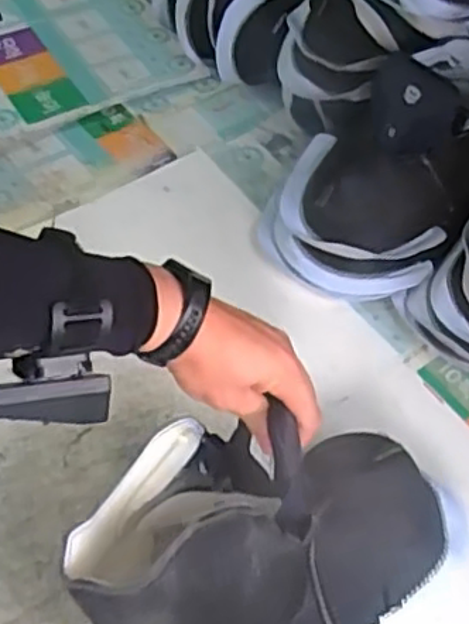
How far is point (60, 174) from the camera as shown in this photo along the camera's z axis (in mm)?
1056

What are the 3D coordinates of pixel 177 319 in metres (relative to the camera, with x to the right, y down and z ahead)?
(-0.035, 0.003, 0.517)

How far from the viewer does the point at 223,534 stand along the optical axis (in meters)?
0.56

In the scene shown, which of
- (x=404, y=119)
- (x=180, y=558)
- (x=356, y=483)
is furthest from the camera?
(x=404, y=119)

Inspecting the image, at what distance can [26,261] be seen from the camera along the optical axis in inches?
17.94

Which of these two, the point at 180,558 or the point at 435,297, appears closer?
the point at 180,558

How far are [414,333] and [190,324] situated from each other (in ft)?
1.37

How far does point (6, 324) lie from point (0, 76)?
804 mm

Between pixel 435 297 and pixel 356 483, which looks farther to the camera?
pixel 435 297

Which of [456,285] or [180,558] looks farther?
[456,285]

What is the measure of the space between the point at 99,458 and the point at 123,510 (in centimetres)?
17.9

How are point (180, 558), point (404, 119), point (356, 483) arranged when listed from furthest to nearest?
1. point (404, 119)
2. point (356, 483)
3. point (180, 558)

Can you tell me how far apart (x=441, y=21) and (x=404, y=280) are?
0.991ft

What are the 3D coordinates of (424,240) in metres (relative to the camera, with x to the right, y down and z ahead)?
(0.219, -0.082, 0.890)

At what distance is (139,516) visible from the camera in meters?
0.66

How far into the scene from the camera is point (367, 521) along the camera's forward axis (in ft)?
2.02

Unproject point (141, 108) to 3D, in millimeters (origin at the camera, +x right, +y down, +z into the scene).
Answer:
(-131, -295, 1139)

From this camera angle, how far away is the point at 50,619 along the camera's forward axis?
2.311 ft

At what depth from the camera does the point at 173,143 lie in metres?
1.11

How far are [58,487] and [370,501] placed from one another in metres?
0.30

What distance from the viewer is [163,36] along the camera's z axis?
121.3 centimetres

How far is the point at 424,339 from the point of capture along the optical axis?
869mm

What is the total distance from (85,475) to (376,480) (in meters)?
0.29
